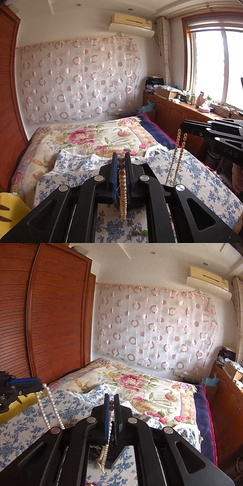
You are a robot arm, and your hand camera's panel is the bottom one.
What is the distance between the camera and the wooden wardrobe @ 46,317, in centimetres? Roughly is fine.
approx. 78 cm
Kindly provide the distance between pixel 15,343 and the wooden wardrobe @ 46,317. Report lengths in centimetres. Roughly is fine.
approx. 35 cm
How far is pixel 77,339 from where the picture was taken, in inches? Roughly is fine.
approx. 50 in
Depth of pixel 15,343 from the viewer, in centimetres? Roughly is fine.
approx. 58 cm
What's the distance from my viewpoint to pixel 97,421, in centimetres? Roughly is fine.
approx. 8 cm
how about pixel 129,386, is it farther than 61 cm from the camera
yep
